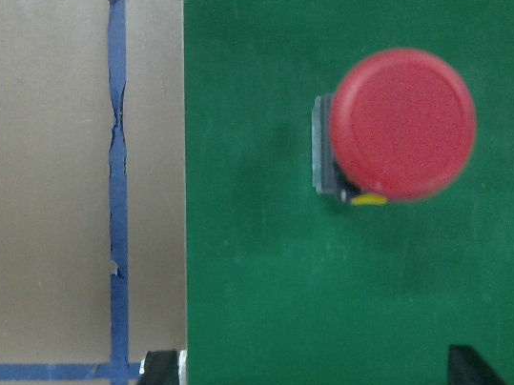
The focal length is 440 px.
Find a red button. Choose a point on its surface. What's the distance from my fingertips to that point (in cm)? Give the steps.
Where the fingertips would meet: pixel (310, 358), depth ≈ 16.0 cm
Red button: pixel (403, 124), depth ≈ 13.3 cm
Ahead = object depth - fingertip depth = 13.3 - 16.0 = -2.7 cm
Right of the fingertips ≈ 2.6 cm
Down from the fingertips ≈ -8.0 cm
Total distance = √(ahead² + right² + down²) = √((-2.7)² + 2.6² + (-8.0)²) = 8.8 cm
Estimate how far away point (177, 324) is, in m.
0.25
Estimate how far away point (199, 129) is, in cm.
18.1
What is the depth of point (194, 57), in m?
0.18
